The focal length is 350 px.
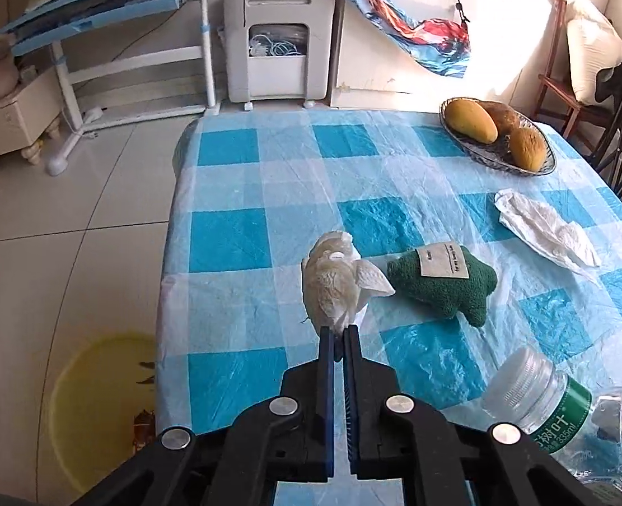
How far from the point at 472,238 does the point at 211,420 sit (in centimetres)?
22.4

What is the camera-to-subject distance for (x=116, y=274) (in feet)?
2.36

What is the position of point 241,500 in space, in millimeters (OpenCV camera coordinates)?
(-13, 43, 48)

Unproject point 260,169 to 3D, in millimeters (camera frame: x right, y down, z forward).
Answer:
(-44, -70, 286)

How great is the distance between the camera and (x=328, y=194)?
272mm

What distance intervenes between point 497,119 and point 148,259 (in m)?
0.75

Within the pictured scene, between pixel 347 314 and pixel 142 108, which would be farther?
pixel 142 108

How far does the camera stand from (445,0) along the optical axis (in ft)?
2.88

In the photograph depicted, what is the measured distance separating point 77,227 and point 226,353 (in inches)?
34.57

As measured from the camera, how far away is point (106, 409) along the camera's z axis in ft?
1.29

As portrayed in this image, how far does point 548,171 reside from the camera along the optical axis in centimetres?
29.6

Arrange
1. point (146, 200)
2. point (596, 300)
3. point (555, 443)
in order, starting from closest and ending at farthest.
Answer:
point (555, 443) → point (596, 300) → point (146, 200)

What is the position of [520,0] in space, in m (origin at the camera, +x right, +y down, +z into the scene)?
(0.772, -0.953, 0.852)

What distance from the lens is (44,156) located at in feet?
3.36

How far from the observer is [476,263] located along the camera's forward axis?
20.2 centimetres

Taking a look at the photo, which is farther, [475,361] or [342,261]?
[475,361]

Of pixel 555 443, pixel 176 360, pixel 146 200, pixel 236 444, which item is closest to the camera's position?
pixel 236 444

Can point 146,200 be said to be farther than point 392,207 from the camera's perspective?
Yes

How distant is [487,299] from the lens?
0.21m

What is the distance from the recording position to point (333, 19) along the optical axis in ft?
3.25

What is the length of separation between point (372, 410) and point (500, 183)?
30.0 centimetres

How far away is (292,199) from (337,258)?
136 millimetres

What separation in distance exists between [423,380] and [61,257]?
0.92m
